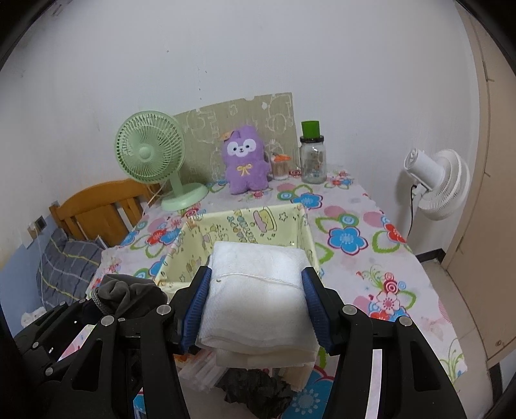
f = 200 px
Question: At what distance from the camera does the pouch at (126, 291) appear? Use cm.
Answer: 10.9 centimetres

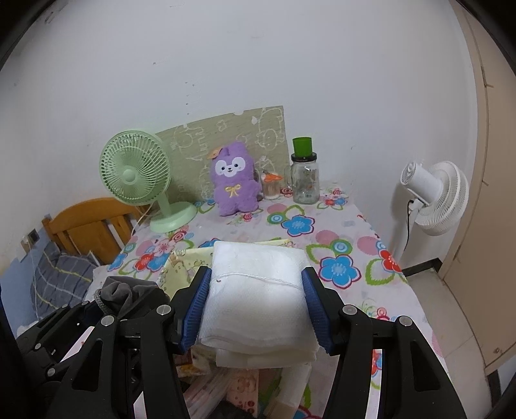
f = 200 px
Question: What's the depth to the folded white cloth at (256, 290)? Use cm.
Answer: 10.9 centimetres

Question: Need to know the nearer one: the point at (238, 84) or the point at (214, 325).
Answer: the point at (214, 325)

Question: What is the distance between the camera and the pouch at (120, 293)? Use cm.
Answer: 10.6 centimetres

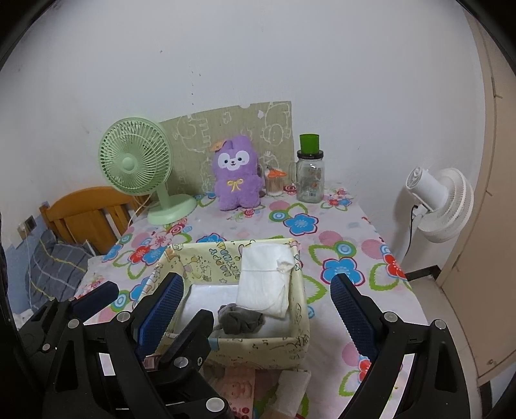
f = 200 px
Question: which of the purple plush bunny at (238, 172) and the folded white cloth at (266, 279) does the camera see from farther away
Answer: the purple plush bunny

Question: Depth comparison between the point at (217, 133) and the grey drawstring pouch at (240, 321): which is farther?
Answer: the point at (217, 133)

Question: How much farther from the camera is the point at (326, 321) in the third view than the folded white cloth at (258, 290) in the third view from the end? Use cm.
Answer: 15.1 centimetres

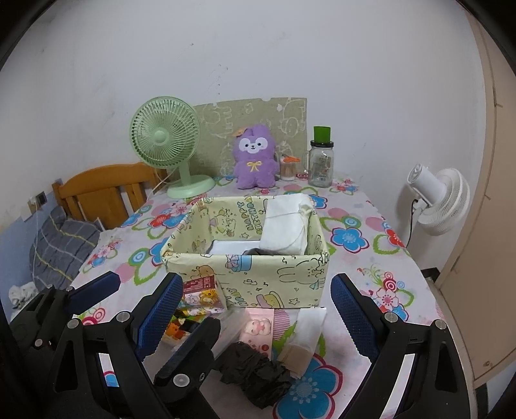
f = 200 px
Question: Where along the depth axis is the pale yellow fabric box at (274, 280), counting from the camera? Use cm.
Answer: 22.2 centimetres

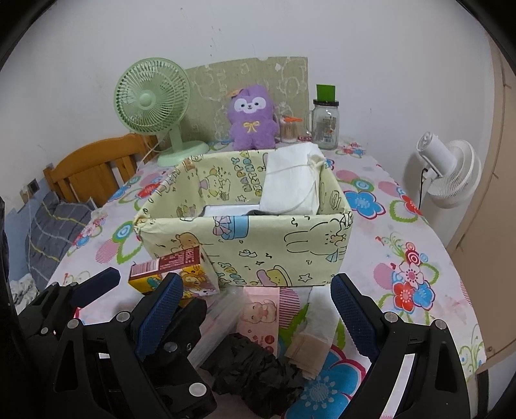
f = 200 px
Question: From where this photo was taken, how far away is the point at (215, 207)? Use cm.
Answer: 32.3 centimetres

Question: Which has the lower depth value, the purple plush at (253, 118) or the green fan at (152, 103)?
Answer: the green fan

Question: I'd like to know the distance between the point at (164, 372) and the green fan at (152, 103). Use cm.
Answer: 52.3 centimetres

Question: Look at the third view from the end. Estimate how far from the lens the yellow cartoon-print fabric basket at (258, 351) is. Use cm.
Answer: 16.0 centimetres

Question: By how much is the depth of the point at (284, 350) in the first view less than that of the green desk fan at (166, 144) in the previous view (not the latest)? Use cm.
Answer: 39.3 centimetres

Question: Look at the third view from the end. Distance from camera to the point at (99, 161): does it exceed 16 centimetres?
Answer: yep

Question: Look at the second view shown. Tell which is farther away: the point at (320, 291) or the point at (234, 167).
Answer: the point at (234, 167)

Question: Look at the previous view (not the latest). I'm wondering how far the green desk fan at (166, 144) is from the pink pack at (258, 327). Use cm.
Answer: 49.5 centimetres

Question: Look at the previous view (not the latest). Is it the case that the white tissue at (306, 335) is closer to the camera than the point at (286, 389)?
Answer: nope

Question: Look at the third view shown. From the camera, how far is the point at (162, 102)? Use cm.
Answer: 52.6 centimetres

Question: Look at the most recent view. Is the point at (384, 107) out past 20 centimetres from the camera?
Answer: yep

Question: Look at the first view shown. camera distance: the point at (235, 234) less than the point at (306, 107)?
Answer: yep

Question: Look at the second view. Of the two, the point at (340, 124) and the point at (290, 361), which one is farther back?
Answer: the point at (340, 124)

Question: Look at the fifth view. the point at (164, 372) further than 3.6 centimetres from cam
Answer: yep

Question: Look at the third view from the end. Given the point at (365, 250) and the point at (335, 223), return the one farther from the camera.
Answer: the point at (335, 223)

